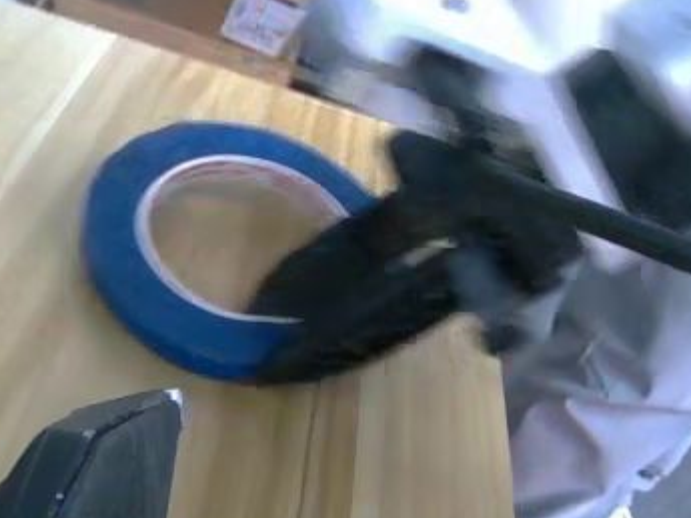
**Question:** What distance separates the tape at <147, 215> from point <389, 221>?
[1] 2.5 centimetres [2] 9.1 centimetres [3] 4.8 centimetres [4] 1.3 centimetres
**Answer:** [2] 9.1 centimetres

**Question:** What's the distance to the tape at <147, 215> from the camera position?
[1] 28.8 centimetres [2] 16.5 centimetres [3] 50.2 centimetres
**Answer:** [1] 28.8 centimetres

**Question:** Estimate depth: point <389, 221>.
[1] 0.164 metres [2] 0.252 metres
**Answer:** [2] 0.252 metres

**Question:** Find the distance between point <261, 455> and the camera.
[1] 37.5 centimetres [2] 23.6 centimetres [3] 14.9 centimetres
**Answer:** [2] 23.6 centimetres

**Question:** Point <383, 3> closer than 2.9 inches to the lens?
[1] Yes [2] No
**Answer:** [2] No

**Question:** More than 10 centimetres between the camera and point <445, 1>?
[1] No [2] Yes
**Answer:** [2] Yes

